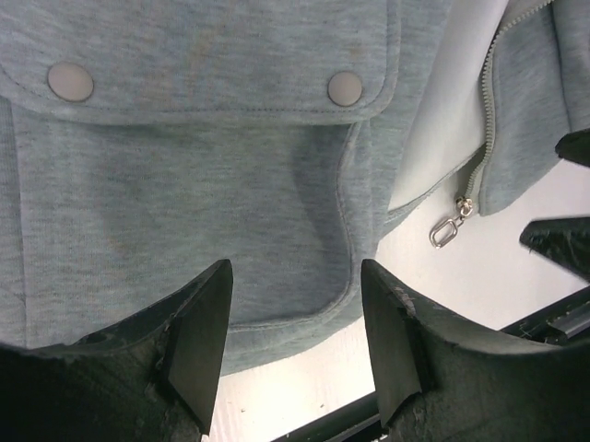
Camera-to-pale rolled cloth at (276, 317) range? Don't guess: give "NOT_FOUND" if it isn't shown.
NOT_FOUND
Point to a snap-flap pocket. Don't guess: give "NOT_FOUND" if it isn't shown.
(185, 231)
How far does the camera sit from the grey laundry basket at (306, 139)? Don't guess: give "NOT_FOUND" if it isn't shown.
NOT_FOUND
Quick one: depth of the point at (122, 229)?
It's about 170 millimeters away.
